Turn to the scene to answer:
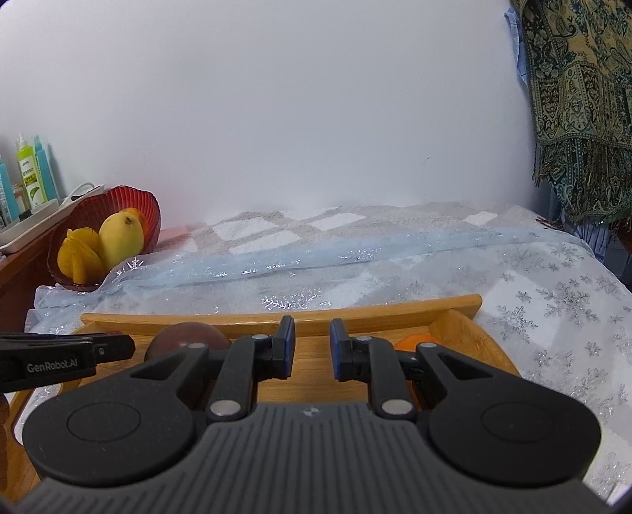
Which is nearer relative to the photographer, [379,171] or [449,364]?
[449,364]

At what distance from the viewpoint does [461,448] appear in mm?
40

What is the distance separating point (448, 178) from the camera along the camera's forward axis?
511 millimetres

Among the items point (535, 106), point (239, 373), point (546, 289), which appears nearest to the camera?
point (239, 373)

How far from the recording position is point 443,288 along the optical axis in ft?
0.842

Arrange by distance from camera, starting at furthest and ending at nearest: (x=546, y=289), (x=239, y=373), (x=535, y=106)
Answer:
1. (x=535, y=106)
2. (x=546, y=289)
3. (x=239, y=373)

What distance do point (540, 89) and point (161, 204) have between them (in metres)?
0.814

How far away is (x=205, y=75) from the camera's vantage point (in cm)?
45.0

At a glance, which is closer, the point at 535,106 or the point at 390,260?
the point at 390,260

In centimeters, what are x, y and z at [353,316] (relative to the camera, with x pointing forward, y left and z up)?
(20.6, -2.9, -4.6)

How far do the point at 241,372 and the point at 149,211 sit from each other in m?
0.430

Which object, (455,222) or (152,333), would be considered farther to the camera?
(455,222)

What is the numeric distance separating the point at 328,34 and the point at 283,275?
41.3cm

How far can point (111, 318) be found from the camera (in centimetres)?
23.5

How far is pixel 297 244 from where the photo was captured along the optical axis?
0.378 m

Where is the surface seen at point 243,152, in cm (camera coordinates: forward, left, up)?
(52.2, 13.1, 18.8)

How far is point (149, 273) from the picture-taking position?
32.7 centimetres

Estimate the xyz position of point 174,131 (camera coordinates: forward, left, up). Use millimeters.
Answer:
(505, 276, 241)

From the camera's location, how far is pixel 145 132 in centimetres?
50.5

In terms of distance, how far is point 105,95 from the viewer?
0.461 meters

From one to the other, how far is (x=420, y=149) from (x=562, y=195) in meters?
0.272

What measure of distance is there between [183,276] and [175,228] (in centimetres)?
29.0

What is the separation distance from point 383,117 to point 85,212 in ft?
1.864
